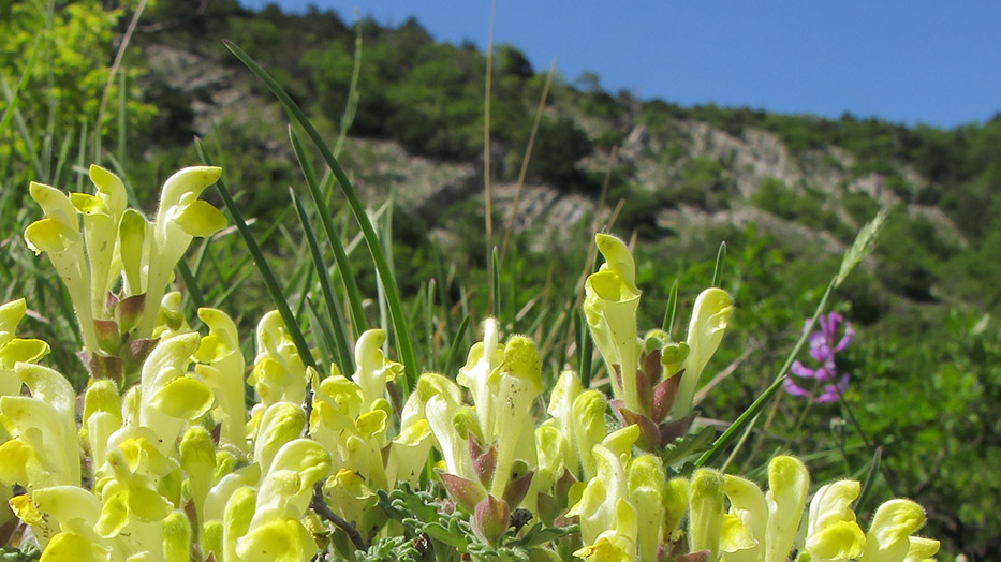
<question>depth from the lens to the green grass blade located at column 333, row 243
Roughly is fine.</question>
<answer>30 cm</answer>
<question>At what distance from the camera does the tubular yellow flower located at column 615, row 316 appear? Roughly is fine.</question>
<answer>26 cm</answer>
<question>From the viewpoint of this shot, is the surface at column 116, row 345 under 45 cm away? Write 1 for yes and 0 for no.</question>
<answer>1</answer>
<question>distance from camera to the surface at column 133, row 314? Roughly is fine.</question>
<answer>26 cm</answer>
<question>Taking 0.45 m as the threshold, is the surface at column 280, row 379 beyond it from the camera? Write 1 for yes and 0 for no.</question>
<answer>0</answer>
